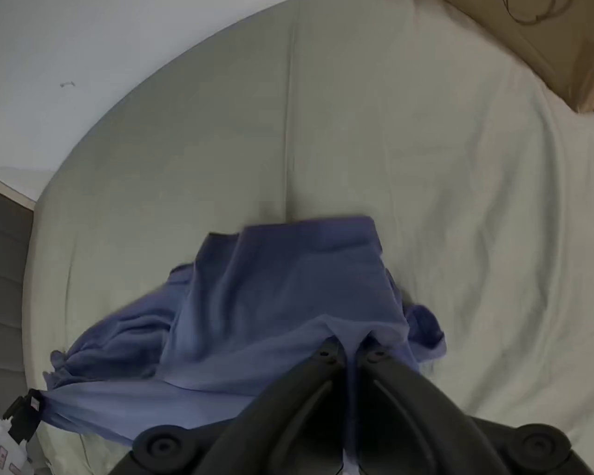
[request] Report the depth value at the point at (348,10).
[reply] That's 0.506 m.
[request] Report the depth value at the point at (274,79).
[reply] That's 0.471 m.
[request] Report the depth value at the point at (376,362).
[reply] That's 0.082 m.
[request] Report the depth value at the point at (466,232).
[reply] That's 0.255 m.
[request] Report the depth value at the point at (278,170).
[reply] That's 0.380 m.
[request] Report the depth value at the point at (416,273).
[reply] That's 0.264 m.
